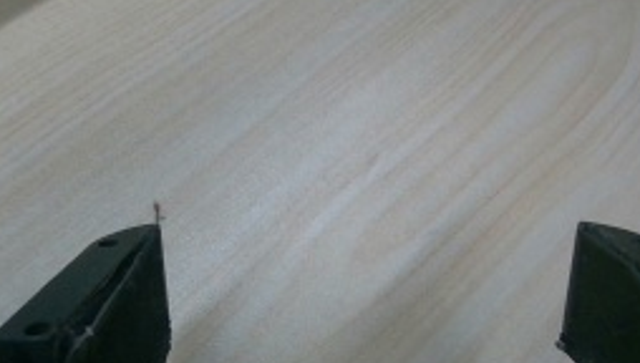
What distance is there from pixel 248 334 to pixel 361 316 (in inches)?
0.98

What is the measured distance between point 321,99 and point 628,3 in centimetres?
10.8

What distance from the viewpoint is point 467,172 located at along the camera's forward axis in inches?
5.45

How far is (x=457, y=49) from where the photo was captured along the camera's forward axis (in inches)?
6.21

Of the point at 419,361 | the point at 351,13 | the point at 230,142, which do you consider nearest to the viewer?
the point at 419,361

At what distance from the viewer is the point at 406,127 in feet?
0.469

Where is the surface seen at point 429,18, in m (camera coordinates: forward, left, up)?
(0.162, -0.032, 0.047)

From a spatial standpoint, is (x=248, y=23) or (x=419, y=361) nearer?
(x=419, y=361)

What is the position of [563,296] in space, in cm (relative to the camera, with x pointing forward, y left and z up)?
(12.5, -5.7, -2.7)

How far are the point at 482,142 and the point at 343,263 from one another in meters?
0.051

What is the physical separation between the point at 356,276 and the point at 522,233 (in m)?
0.043

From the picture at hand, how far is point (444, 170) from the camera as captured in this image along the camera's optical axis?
138mm

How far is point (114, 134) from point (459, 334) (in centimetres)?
9.4

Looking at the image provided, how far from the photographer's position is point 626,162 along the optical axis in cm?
14.6

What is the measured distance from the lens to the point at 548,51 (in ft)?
0.530

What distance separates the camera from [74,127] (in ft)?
0.438

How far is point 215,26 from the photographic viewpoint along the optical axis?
0.153 metres

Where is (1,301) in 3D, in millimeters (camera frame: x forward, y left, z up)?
(112, 66, -25)

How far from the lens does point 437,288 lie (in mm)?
123

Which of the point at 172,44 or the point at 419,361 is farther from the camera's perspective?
the point at 172,44

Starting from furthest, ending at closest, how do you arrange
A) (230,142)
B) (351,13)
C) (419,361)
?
(351,13), (230,142), (419,361)

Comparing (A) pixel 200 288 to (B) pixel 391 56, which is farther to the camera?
(B) pixel 391 56

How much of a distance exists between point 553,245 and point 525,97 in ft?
0.146
